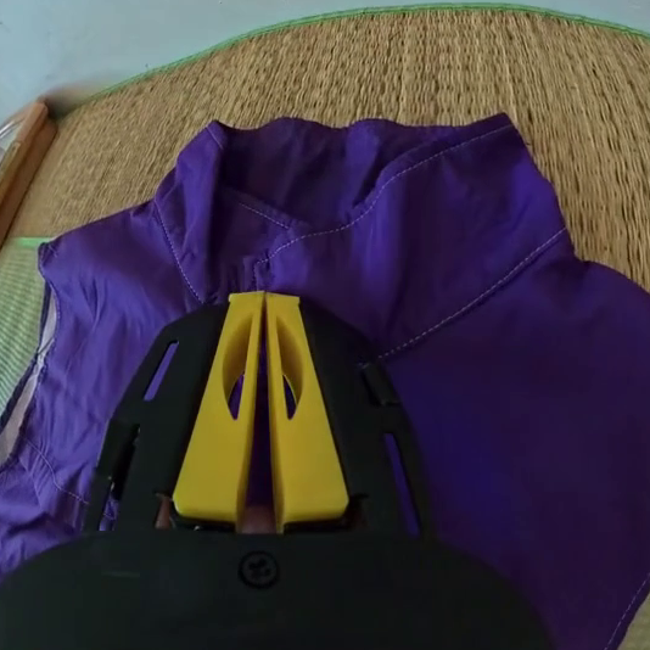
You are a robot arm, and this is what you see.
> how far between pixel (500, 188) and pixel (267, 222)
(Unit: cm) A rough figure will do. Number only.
13
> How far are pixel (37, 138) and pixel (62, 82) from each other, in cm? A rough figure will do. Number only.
11
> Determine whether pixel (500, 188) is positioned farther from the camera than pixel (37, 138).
no
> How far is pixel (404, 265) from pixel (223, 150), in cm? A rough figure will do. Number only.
15
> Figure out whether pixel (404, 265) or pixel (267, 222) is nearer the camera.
pixel (404, 265)
